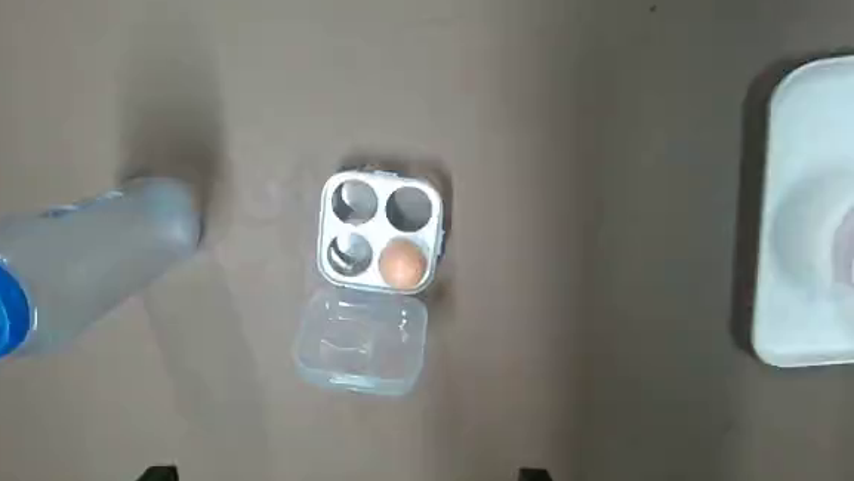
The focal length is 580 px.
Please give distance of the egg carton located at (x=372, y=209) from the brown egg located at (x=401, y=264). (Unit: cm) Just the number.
6.2
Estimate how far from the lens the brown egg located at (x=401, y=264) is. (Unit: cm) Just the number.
48.5
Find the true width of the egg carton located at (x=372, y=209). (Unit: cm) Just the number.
10.9
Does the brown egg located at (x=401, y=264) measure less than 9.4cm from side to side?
yep
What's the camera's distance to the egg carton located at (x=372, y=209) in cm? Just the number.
51.1
